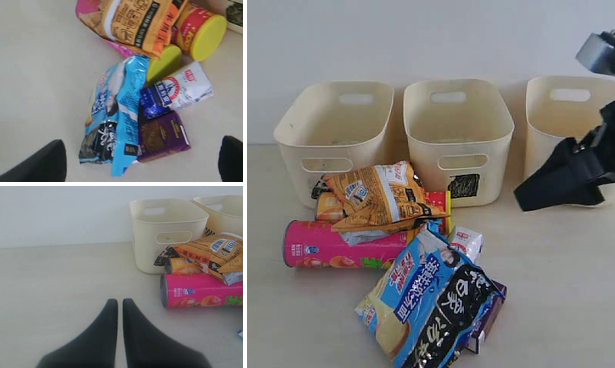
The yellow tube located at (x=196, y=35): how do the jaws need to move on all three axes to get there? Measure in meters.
0.076 m to the right / 0.043 m up / 0.206 m forward.
